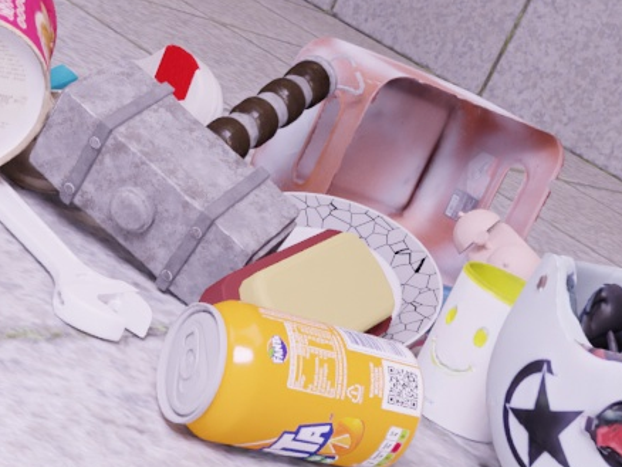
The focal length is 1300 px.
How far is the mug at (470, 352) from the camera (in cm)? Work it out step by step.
Edges: (485, 262), (448, 432)
True span ~ 12.5 cm
Span in the image = sqrt((485 - 448)**2 + (432 - 262)**2) = 174 px
Distance = focal length * true span / span in the image = 1300 * 12.5 / 174 = 93.4 cm
